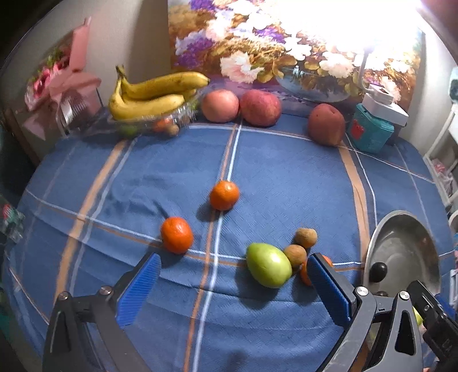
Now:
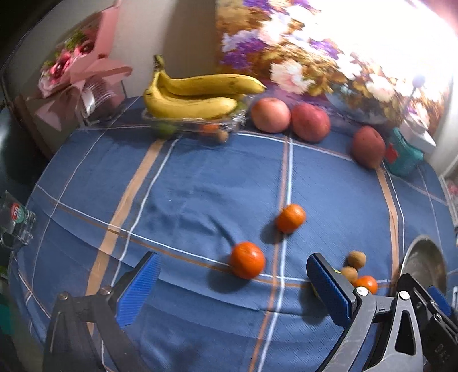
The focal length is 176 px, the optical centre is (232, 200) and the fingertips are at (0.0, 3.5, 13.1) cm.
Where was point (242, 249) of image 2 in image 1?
[168, 223]
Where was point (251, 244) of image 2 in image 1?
[178, 219]
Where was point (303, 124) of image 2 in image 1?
[250, 109]
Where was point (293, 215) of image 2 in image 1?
[223, 192]
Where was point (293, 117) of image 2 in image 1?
[241, 104]
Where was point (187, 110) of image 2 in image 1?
[140, 110]
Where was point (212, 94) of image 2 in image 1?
[165, 94]
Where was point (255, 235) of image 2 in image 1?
[192, 214]
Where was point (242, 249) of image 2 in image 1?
[168, 222]
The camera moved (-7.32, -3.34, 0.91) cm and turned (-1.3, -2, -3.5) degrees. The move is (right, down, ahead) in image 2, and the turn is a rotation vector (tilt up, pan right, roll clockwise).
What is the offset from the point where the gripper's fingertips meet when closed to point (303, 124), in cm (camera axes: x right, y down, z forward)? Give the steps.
Same point in image 1: (250, 109)
Lens distortion: too large to triangulate
Estimated depth ≈ 27.5 cm
Right of the camera ≈ 12.8 cm
Down from the camera ≈ -13.8 cm
Offset = (right, down, depth) - fingertips = (12.8, -13.8, 27.5) - (0.0, 3.5, 13.1) = (12.8, -17.3, 14.4) cm
Between the fingers? no
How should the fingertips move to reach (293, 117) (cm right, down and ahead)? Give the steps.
Same point in image 1: (241, 104)
Lens distortion: too large to triangulate
Estimated depth ≈ 28.3 cm
Right of the camera ≈ 11.3 cm
Down from the camera ≈ -15.3 cm
Offset = (right, down, depth) - fingertips = (11.3, -15.3, 28.3) - (0.0, 3.5, 13.1) = (11.3, -18.8, 15.2) cm
Between the fingers? no
